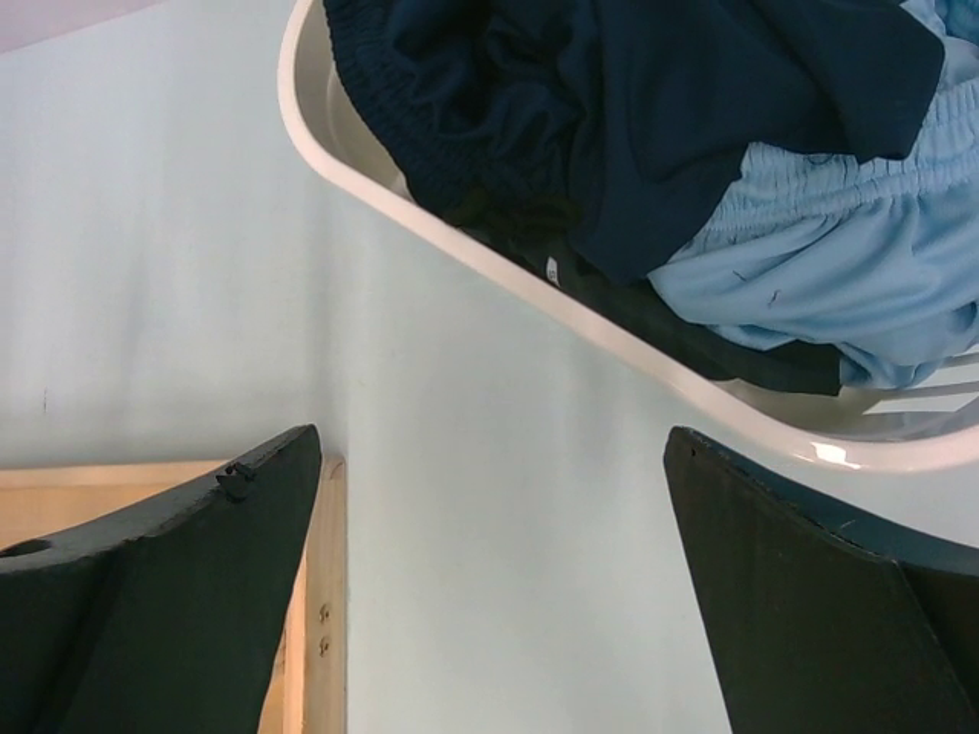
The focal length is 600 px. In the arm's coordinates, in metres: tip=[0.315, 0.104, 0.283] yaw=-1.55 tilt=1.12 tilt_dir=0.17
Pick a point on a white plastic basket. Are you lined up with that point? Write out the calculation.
White plastic basket: at (923, 428)
Spot straight below the gripper: (611, 475)
Gap right in the picture ≈ 0.137 m
Gap up in the picture ≈ 0.011 m
Picture right, in the arm's axes = (cos(yaw), sin(yaw)) = (cos(-1.55), sin(-1.55)) = (0.021, -1.000)
Picture up, in the arm's axes = (-sin(yaw), cos(yaw)) = (1.000, 0.021)
Move = gap right * picture right + gap up * picture up = 0.137 * (0.021, -1.000) + 0.011 * (1.000, 0.021) = (0.014, -0.137) m
New position = tip + move = (0.315, 0.104) + (0.014, -0.137) = (0.329, -0.033) m
Length of the move = sqrt(0.014^2 + (-0.137)^2) = 0.138 m
Lined up (within 0.02 m)? 0.138 >= 0.02, so no
